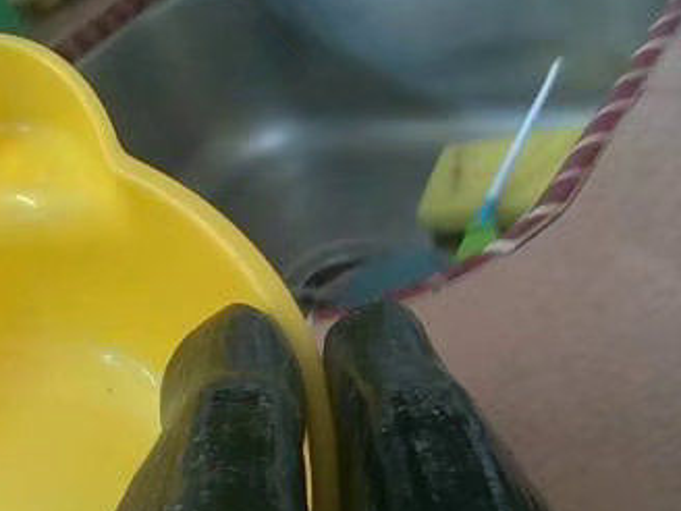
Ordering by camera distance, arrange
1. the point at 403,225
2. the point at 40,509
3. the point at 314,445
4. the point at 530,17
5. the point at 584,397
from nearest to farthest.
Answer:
the point at 314,445 < the point at 40,509 < the point at 584,397 < the point at 530,17 < the point at 403,225

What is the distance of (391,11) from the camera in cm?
55.3

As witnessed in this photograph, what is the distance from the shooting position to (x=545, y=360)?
0.21 metres

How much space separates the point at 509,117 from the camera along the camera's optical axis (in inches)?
21.61

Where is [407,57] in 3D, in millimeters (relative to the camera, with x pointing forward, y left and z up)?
(569, -43, 131)

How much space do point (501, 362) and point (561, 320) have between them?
19 millimetres

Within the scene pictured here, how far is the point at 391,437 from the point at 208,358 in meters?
0.03

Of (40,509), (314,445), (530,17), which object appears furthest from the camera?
(530,17)

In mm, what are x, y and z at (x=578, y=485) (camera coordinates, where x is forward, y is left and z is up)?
(178, -49, -48)

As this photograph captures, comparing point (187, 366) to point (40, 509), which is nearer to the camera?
point (187, 366)

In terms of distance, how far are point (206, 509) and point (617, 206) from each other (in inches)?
8.22

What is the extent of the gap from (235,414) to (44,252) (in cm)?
8.9

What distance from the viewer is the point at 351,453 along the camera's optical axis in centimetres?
7.6

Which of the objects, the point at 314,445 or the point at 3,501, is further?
the point at 3,501

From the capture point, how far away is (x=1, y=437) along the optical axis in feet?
0.49

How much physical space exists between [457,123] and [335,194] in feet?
0.33

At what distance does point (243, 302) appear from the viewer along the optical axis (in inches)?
4.23

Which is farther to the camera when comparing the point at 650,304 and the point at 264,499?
the point at 650,304

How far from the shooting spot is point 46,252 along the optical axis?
0.478ft

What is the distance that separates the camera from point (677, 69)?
29.5cm

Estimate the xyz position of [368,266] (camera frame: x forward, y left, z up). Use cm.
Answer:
(53.2, -1.6, -0.7)

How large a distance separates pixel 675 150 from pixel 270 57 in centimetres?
41.8

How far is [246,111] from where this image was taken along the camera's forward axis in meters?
0.66
